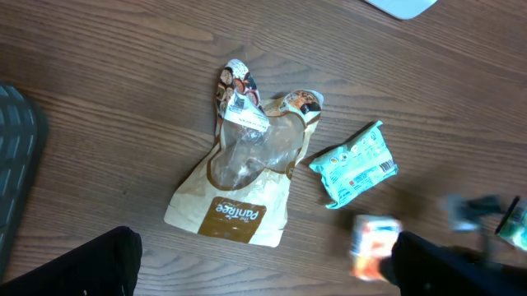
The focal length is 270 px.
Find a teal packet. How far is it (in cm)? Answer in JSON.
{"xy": [356, 165], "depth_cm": 35.1}
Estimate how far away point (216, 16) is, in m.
0.331
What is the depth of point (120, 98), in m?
0.320
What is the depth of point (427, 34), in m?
0.383
